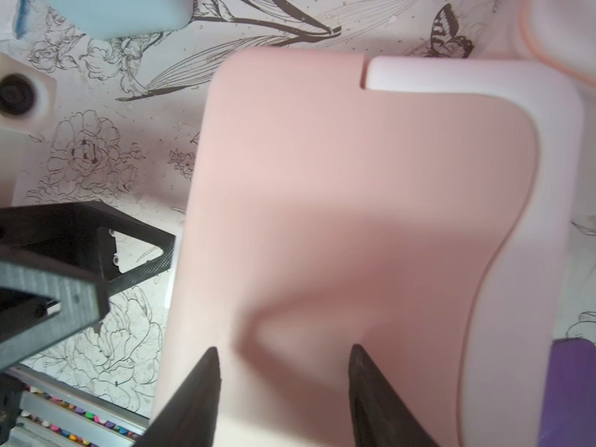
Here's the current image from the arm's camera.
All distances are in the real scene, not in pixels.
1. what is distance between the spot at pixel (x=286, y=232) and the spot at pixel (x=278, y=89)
2.3 inches
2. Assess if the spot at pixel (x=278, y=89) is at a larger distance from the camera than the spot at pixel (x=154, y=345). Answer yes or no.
no
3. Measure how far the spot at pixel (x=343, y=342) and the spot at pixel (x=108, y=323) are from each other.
12.3 inches
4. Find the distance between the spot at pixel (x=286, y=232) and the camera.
4.2 inches
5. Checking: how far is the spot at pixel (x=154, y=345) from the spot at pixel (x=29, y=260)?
9.3 inches
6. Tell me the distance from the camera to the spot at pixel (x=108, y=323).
11.2 inches
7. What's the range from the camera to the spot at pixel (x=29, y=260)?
3.3 inches
